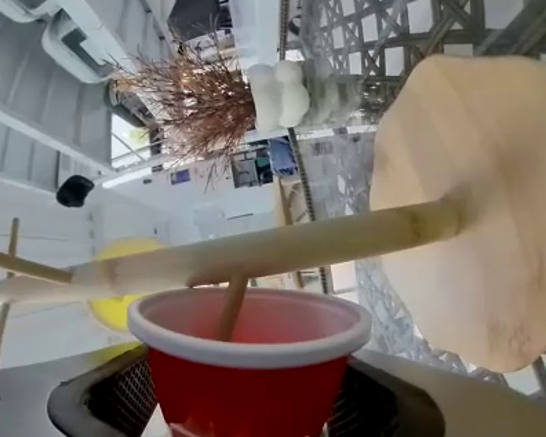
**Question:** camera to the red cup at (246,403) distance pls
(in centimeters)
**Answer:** Roughly 4.5 cm

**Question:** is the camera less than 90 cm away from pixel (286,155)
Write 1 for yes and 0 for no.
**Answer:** 0

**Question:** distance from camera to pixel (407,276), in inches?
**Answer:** Roughly 5.4 in

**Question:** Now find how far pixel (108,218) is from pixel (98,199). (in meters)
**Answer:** Roughly 0.355 m

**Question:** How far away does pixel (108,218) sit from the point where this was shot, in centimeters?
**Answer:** Roughly 236.9 cm

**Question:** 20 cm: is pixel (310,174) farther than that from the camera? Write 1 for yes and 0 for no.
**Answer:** 1

